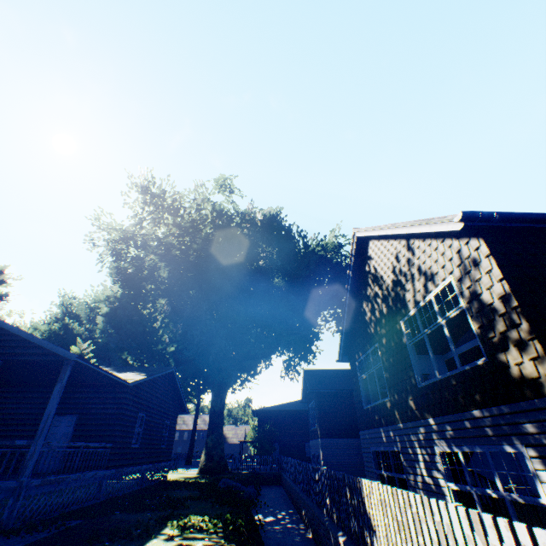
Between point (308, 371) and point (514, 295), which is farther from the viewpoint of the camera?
point (308, 371)

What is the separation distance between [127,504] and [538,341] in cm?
1410

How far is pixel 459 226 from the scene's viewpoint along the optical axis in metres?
5.84

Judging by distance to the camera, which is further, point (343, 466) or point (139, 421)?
point (139, 421)

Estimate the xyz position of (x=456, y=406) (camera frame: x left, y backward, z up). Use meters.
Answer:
(-4.30, -6.39, -3.12)

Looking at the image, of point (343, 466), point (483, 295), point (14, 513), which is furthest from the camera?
point (343, 466)

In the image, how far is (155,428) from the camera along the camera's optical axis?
57.2ft

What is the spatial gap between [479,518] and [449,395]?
465cm

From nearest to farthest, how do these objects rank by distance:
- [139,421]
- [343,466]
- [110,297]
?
[343,466]
[139,421]
[110,297]

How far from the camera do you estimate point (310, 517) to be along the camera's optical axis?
34.9ft

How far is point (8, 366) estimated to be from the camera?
1030 centimetres

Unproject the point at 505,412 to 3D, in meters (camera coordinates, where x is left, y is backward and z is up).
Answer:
(-4.36, -5.12, -2.61)

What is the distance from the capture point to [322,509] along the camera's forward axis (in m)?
9.12

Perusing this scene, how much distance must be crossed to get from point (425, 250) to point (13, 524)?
13.8 m

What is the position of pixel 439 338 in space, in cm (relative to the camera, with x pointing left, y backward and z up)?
(-878, -1437, -343)

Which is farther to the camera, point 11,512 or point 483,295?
point 11,512

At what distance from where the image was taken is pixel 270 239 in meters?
31.4

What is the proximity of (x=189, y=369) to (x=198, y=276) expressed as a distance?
10.0 m

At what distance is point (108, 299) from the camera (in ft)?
84.0

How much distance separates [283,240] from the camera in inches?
1196

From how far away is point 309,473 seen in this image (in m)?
11.7

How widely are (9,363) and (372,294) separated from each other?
555 inches

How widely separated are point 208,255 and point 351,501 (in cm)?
2547
